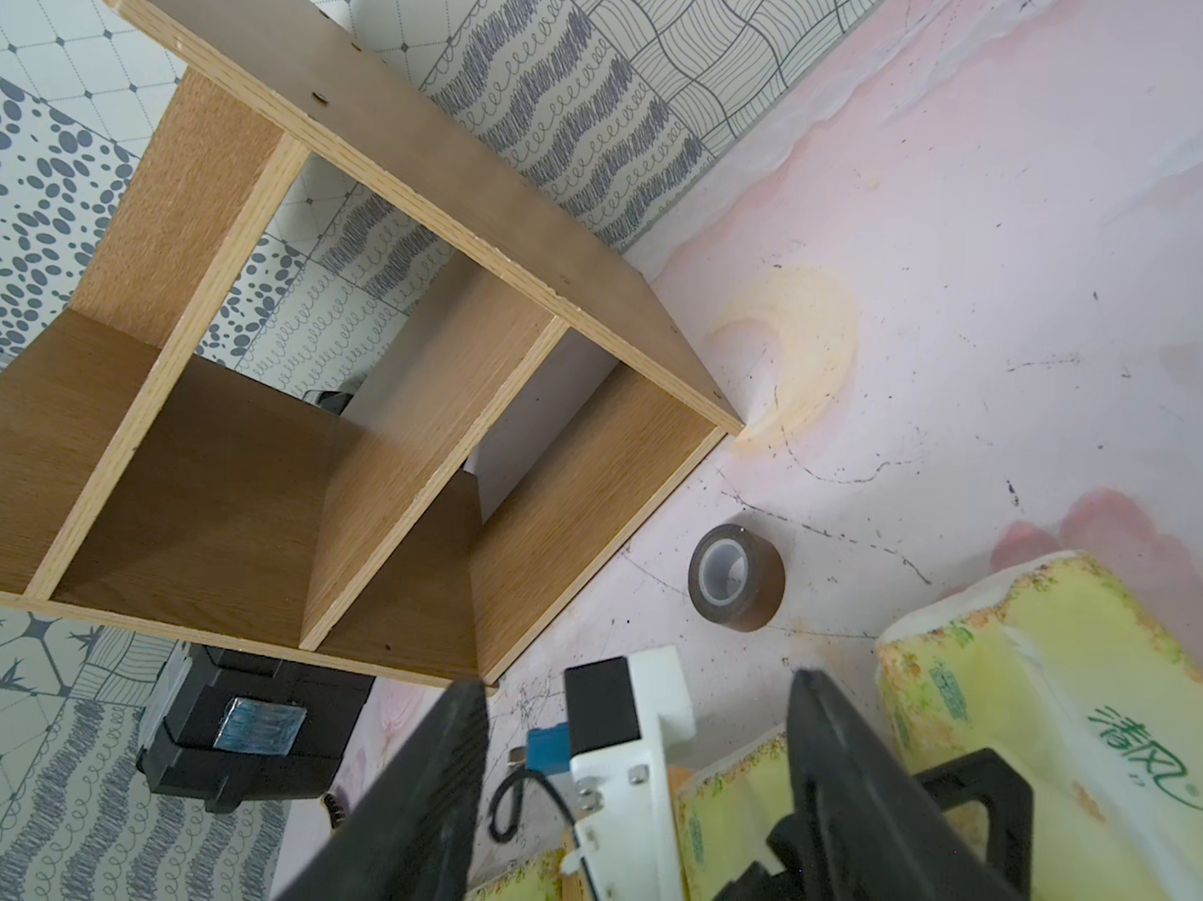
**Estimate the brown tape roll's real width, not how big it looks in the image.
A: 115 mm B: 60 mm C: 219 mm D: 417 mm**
B

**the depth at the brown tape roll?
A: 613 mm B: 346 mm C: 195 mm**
B

